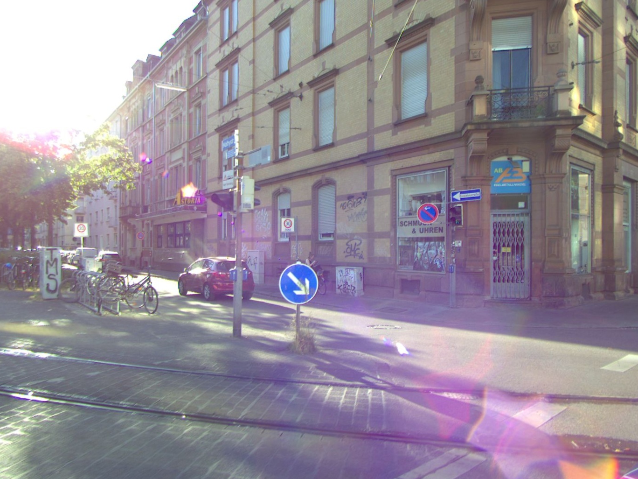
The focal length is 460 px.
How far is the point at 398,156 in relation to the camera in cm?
1575

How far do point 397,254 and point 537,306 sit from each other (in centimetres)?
434

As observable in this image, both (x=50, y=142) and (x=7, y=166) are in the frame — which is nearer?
(x=7, y=166)

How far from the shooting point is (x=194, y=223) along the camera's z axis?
29797mm

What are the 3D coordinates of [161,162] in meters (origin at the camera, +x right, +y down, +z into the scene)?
(-12.23, -5.74, 34.74)

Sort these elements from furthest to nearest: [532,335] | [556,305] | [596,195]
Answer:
[596,195] → [556,305] → [532,335]

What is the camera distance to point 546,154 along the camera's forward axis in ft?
44.4

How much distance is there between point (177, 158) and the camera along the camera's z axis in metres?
31.7

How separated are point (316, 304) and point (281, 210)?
8.13 m

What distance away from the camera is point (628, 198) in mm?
17472

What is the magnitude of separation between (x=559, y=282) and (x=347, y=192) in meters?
7.65

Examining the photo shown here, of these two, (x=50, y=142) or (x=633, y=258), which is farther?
(x=50, y=142)

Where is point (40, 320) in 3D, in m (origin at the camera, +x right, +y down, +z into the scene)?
(-6.06, 1.71, 9.45)

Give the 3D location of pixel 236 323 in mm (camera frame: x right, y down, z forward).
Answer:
(-1822, 1788, 10040)

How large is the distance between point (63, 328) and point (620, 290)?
16.0 m

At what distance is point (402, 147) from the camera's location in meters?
15.5

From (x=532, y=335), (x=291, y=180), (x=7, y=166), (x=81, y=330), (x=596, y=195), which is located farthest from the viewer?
(x=7, y=166)

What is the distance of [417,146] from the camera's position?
15.1 metres

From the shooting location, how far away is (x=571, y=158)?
13.7m

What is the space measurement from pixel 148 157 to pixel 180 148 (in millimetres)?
8528

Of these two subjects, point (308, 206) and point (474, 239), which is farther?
point (308, 206)

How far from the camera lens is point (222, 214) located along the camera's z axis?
2666cm

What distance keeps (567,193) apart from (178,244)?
25.4 m
